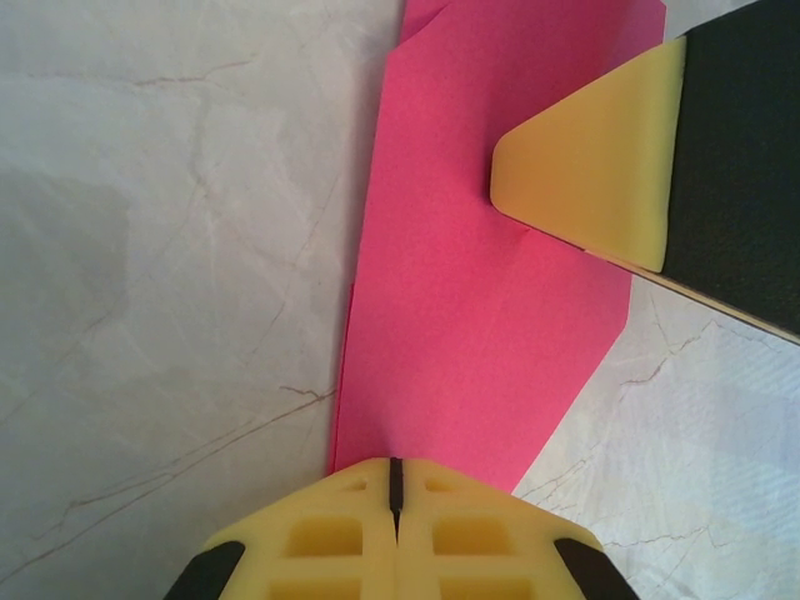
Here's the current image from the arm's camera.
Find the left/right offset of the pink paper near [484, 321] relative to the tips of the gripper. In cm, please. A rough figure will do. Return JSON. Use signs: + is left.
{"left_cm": -2}
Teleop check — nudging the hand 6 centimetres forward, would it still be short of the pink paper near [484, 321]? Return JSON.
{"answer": false}
